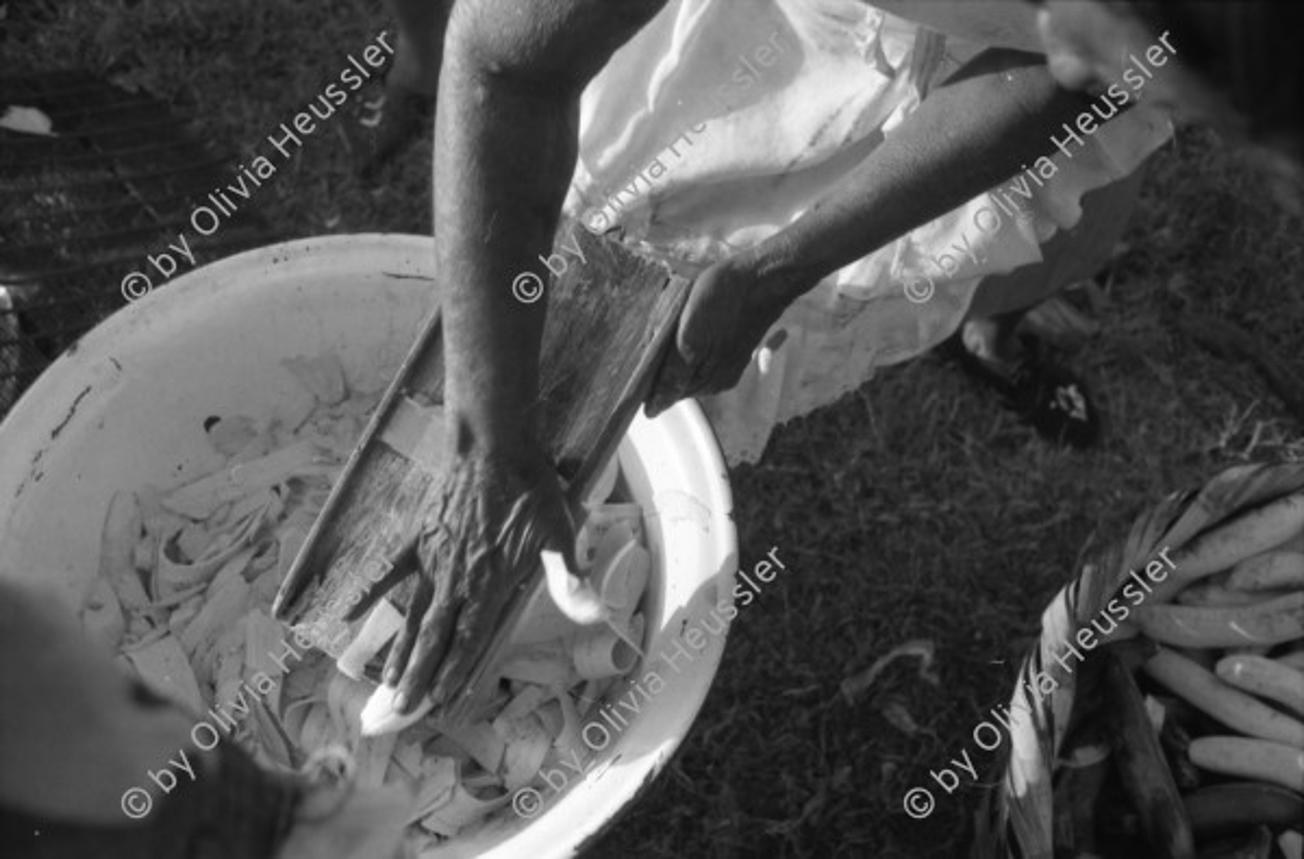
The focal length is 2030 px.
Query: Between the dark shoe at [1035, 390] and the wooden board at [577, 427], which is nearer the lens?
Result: wooden board
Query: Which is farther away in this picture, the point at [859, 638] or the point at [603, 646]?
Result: point at [859, 638]
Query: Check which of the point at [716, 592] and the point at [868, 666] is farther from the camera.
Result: point at [868, 666]
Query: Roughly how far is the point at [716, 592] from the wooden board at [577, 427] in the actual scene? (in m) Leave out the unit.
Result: 0.16
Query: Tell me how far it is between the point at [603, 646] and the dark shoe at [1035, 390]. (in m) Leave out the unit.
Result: 0.63
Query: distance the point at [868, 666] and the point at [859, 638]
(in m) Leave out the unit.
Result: 0.03
